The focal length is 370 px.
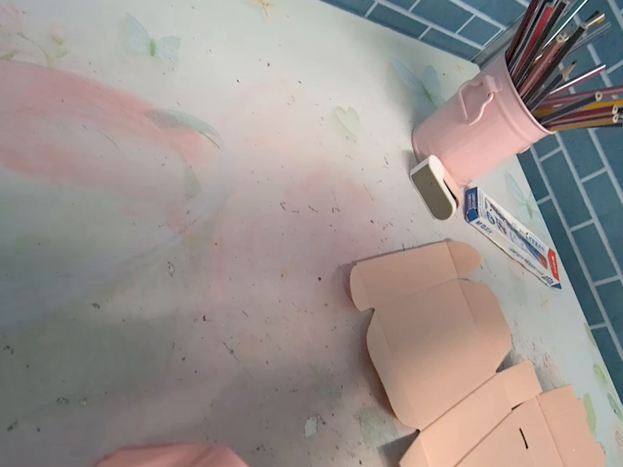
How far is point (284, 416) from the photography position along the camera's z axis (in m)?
0.234

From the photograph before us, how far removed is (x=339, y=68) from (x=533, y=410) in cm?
41.4

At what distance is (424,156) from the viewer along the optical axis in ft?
1.482

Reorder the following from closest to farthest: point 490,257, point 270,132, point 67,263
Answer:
1. point 67,263
2. point 270,132
3. point 490,257

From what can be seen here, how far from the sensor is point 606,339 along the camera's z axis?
61.4cm

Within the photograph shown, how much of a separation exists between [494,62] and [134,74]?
0.341 metres

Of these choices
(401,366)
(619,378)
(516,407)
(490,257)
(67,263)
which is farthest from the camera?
(619,378)

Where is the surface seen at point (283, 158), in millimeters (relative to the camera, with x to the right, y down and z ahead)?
(-26, -58, 329)

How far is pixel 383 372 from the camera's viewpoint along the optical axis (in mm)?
293

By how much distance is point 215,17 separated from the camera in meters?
0.351

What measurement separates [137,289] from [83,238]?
0.041m

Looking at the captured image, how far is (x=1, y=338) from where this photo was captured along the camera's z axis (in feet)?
0.559

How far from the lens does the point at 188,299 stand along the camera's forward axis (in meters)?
0.230

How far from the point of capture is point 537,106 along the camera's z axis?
374 mm

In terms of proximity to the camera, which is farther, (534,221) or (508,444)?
(534,221)

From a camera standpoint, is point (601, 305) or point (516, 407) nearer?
point (516, 407)

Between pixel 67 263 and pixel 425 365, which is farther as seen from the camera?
pixel 425 365

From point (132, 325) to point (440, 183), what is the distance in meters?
0.336

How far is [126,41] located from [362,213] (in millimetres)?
232

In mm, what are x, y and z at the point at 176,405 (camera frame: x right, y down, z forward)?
(-79, 93, 201)

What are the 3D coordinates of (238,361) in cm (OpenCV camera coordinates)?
(-4.9, 7.9, 23.2)

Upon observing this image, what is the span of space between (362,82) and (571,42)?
0.650ft

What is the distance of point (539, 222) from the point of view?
615 mm
